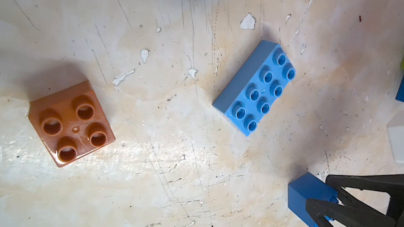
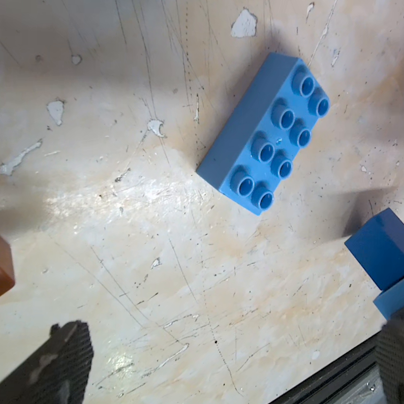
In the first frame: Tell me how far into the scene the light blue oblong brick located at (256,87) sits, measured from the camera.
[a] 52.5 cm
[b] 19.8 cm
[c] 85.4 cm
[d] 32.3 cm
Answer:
[b] 19.8 cm
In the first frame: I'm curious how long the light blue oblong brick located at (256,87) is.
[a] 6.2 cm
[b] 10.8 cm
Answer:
[a] 6.2 cm
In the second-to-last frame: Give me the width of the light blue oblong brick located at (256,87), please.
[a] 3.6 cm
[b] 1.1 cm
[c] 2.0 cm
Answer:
[a] 3.6 cm
